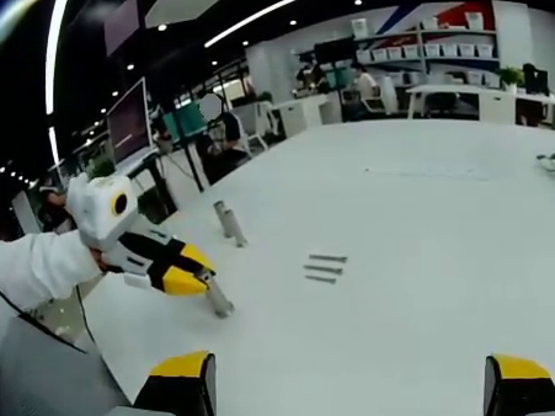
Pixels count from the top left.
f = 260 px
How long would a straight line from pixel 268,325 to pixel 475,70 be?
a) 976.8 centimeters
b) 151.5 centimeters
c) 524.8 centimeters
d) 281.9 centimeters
c
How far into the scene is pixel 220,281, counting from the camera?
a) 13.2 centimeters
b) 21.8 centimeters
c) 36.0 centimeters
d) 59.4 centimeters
c
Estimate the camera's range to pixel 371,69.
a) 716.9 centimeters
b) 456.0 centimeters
b
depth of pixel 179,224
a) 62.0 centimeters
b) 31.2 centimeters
a
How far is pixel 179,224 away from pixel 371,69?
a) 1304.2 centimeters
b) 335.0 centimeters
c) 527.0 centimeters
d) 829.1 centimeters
c
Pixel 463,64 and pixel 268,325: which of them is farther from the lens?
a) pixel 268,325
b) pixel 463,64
b
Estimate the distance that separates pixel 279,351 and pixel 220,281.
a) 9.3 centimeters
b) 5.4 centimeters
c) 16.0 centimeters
c
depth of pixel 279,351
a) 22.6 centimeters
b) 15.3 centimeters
a
